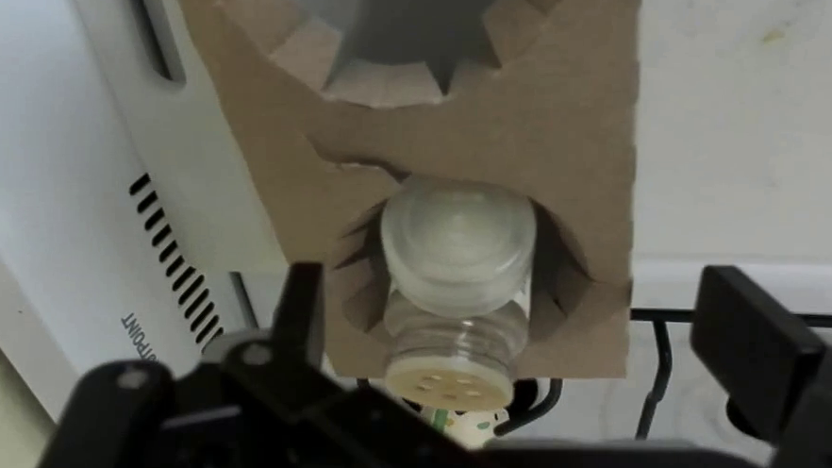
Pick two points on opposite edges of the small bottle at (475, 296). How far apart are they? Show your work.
True span ≈ 4.3 cm
Edges: (391, 290), (528, 300)
Span in pixels = √((528 − 391)² + (300 − 290)²) = 137 px
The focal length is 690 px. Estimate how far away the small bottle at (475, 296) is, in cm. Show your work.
Distance = focal length × true span / span in pixels = 690 × 4.3 / 137 = 21.7 cm
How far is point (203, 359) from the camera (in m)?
0.391
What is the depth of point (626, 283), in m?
0.210
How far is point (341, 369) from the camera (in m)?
0.253
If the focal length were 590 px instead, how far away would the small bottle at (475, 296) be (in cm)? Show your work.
Distance = focal length × true span / span in pixels = 590 × 4.3 / 137 = 18.5 cm
